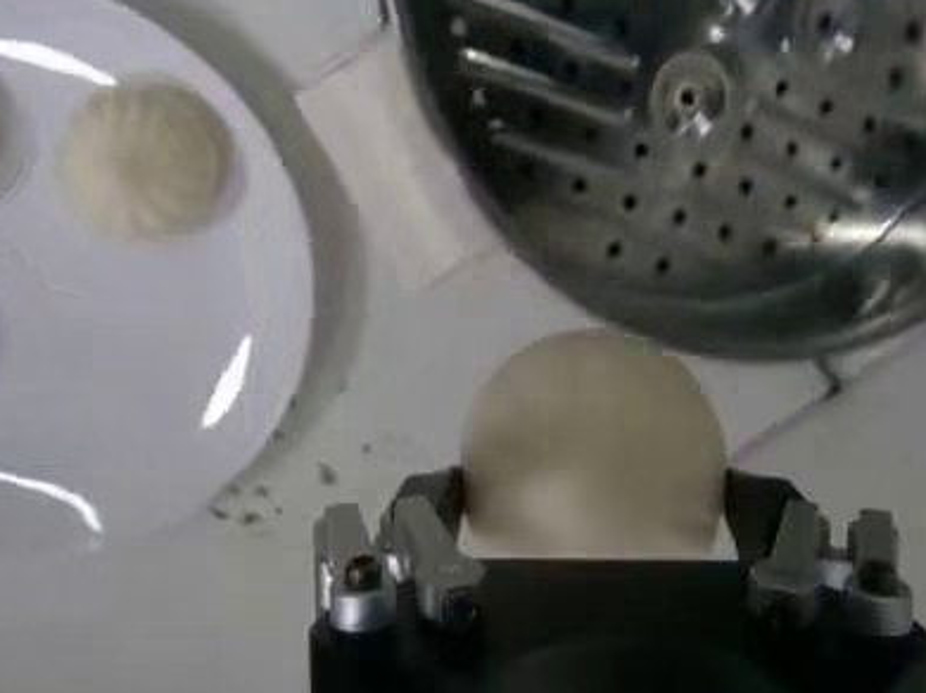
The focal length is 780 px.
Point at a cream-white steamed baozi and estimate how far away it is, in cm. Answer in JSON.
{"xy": [150, 138], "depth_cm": 42.3}
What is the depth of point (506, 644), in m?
0.140
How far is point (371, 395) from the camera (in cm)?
49.7
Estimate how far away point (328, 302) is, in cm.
47.7
